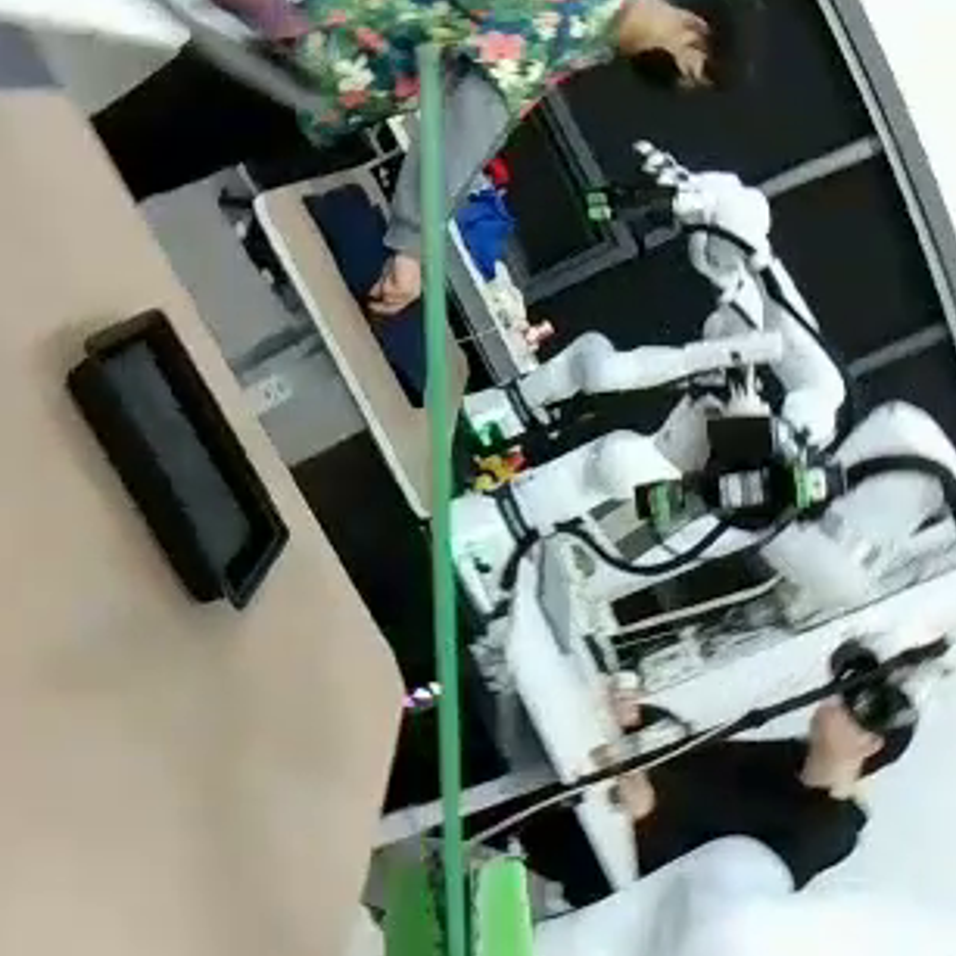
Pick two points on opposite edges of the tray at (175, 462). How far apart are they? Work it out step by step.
Physical size ≈ 18.9 cm
Edges: (104, 330), (254, 589)
Apparent size = √((254 − 104)² + (589 − 330)²) = 299 px
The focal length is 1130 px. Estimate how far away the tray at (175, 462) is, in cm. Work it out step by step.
Distance = focal length × physical size / apparent size = 1130 × 18.9 / 299 = 71.4 cm
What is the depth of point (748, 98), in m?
4.138
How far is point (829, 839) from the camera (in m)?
2.710
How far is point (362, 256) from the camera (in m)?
2.075
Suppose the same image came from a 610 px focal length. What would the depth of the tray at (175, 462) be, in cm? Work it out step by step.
Distance = focal length × physical size / apparent size = 610 × 18.9 / 299 = 38.6 cm
